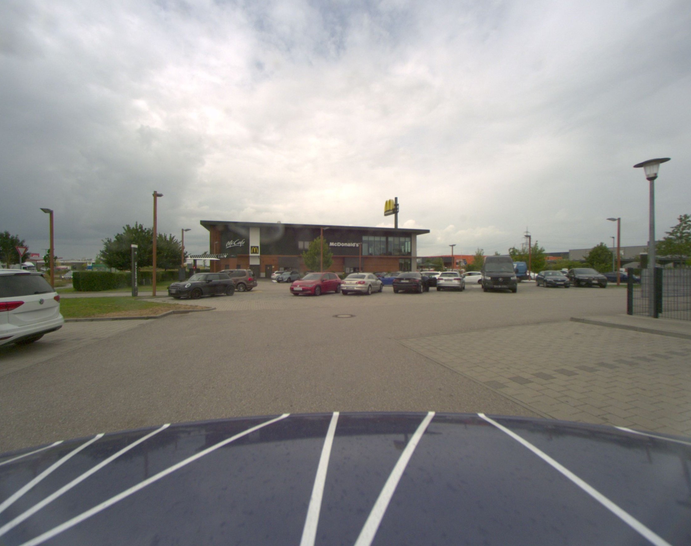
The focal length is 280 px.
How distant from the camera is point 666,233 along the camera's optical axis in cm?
2601

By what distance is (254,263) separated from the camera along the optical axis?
4728cm

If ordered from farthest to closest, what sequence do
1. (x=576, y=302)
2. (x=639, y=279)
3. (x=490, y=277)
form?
(x=490, y=277)
(x=576, y=302)
(x=639, y=279)

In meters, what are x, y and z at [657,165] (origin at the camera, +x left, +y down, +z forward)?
(-7.91, -2.73, 7.42)

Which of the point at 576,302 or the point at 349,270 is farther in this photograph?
the point at 349,270

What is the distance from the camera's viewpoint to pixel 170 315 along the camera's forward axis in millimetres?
9969

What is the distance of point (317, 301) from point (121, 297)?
38.9 ft

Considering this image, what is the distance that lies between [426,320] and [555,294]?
1397 centimetres

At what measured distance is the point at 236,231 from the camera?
46.2 m

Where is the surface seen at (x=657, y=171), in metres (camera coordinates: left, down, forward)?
(-7.93, -2.57, 7.43)

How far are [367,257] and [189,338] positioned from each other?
47.5 metres

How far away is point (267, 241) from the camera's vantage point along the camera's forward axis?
157 ft

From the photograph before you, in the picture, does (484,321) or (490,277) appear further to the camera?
(490,277)

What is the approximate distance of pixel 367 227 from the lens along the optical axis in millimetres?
51456

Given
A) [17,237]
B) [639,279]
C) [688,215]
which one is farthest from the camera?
[17,237]

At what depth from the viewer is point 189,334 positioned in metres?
7.34

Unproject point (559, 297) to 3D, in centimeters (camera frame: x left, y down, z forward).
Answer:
(-1185, 137, 1608)

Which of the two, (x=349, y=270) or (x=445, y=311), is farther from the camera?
(x=349, y=270)

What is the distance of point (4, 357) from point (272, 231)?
43.8 metres

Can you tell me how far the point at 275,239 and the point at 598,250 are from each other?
171ft

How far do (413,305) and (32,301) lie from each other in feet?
38.6

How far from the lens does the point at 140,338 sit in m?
6.97

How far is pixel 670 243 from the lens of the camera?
26.4 m
